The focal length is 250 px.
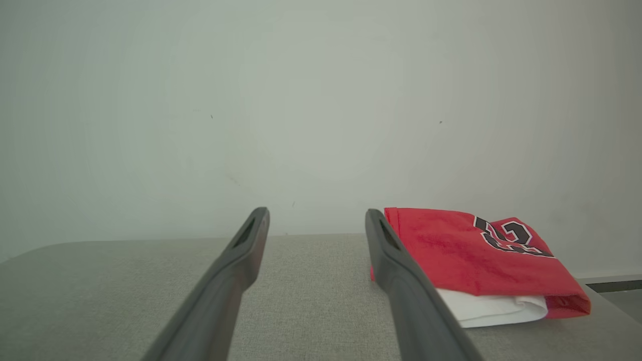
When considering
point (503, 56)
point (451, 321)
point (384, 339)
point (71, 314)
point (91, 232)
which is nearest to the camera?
point (451, 321)

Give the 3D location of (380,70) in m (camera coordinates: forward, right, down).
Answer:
(0.558, 0.138, -0.250)

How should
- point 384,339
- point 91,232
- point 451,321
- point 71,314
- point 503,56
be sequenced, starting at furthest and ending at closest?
point 91,232
point 503,56
point 71,314
point 384,339
point 451,321

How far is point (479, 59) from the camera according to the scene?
0.536 m

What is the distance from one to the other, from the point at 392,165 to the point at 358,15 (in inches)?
13.65

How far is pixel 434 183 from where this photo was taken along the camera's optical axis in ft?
2.036

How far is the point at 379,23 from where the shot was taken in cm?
53.2

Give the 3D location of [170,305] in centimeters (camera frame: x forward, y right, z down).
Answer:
(30.4, -18.6, 15.6)

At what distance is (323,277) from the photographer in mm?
339

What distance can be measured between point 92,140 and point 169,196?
255mm

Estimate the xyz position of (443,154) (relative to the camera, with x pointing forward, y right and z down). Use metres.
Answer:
(0.600, 0.300, -0.063)

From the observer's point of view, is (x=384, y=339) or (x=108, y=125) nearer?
(x=384, y=339)

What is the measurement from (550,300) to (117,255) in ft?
2.174

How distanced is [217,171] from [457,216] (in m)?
0.560

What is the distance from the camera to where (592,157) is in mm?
572

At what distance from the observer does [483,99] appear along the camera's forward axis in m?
0.558

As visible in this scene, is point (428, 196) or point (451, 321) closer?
point (451, 321)

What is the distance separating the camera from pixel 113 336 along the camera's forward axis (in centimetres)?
26.4

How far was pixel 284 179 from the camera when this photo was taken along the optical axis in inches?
25.34

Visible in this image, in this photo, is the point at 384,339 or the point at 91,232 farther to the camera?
the point at 91,232

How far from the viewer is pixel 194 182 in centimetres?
66.3

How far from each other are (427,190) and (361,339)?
466 millimetres

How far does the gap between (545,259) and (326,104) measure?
1.573 ft
